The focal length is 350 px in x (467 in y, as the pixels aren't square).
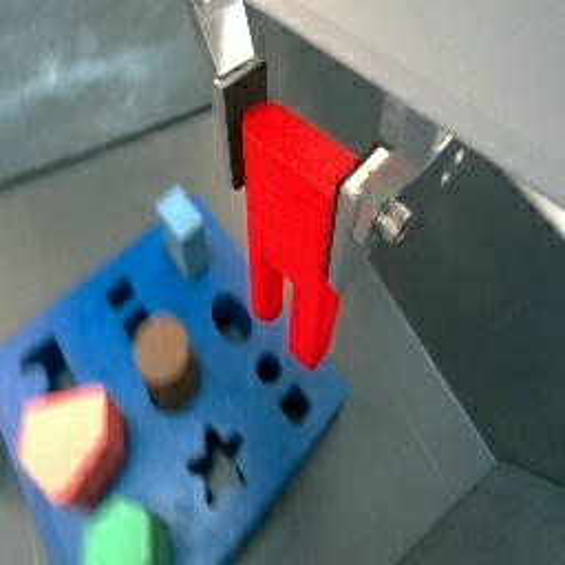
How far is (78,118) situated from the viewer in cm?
45.9

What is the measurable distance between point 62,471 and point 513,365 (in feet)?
1.156

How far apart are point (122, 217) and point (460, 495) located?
433mm

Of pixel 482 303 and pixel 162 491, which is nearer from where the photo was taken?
pixel 162 491

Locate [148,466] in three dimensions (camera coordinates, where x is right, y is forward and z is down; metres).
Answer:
(-0.098, 0.265, 0.107)

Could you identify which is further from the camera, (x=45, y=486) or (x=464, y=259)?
(x=464, y=259)

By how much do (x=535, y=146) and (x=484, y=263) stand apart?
27.6 cm

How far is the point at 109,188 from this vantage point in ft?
1.471

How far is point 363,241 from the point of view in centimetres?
11.8

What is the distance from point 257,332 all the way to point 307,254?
182mm

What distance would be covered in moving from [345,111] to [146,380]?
0.315 meters

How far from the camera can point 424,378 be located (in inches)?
14.14

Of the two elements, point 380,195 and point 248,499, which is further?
point 248,499

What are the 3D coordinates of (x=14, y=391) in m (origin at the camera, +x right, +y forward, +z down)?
(-0.218, 0.283, 0.068)

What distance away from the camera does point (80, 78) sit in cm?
45.6

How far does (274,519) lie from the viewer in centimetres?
29.8

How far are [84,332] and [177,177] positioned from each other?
210 millimetres

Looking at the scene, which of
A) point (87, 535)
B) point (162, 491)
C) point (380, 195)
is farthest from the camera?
point (162, 491)

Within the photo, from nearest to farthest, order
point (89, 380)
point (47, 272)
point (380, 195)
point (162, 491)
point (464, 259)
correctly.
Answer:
point (380, 195) → point (162, 491) → point (89, 380) → point (464, 259) → point (47, 272)

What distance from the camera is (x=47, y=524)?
9.66 inches

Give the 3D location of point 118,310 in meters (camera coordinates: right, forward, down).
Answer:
(-0.147, 0.320, 0.019)

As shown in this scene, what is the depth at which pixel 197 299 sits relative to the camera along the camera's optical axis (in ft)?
1.077

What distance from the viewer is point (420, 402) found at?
1.141 ft
